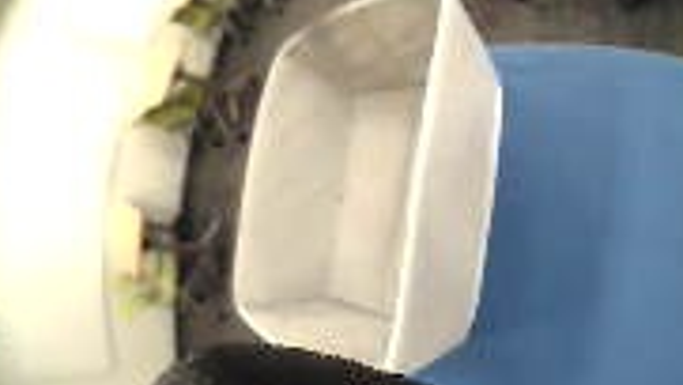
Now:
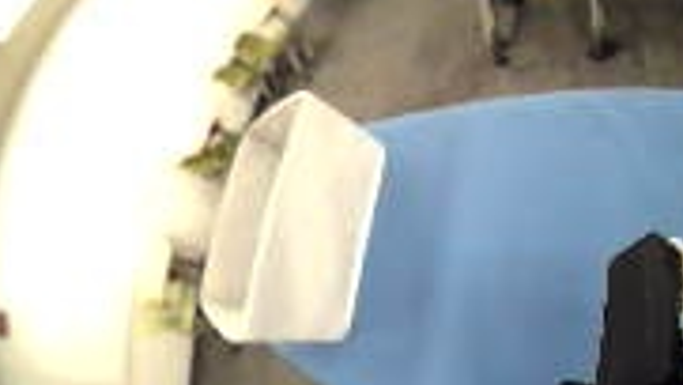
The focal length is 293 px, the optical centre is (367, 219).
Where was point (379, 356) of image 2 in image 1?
[517, 360]
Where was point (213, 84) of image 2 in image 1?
[171, 26]
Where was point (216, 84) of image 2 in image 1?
[175, 26]
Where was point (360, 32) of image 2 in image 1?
out of view
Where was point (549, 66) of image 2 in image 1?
[575, 7]
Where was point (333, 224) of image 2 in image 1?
[471, 194]
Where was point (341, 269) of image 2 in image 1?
[473, 257]
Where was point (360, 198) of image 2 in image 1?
[488, 153]
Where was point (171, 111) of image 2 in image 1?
[127, 58]
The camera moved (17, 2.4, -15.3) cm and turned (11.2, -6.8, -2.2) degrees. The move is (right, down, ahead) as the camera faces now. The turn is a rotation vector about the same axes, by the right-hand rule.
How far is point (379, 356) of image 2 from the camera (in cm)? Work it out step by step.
In image 1: (517, 360)
Lens distortion: too large to triangulate
Depth by eye ≈ 37.5 cm
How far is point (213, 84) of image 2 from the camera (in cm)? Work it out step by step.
In image 1: (171, 26)
Lens distortion: too large to triangulate
Depth by eye ≈ 261.2 cm
